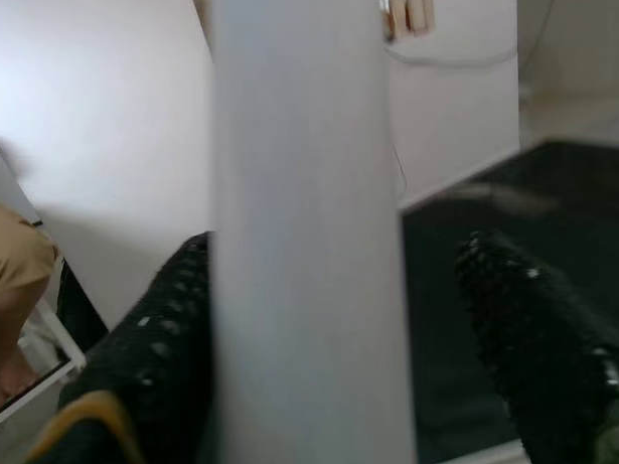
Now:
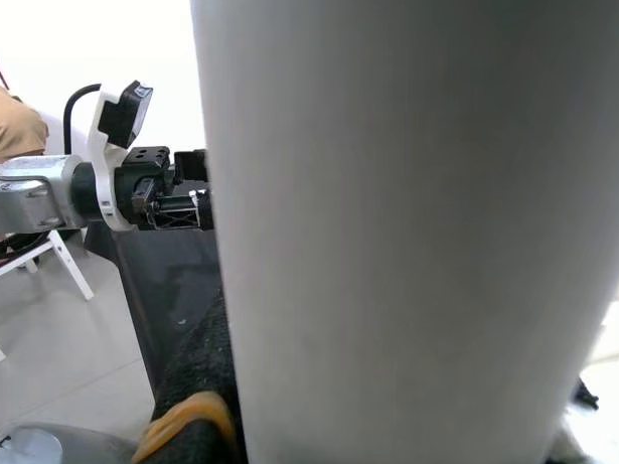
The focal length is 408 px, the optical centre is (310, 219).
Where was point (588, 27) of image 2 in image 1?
out of view
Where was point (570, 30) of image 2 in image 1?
out of view
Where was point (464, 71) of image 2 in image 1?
out of view
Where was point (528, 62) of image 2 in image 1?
out of view
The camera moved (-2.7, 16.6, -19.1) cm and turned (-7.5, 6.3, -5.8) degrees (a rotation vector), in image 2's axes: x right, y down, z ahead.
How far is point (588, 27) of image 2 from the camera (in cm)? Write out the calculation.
In image 1: out of view, so can't triangulate
Depth by eye ≈ 4.0 cm
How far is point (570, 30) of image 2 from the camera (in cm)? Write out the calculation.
In image 1: out of view, so can't triangulate
Depth by eye ≈ 4.0 cm
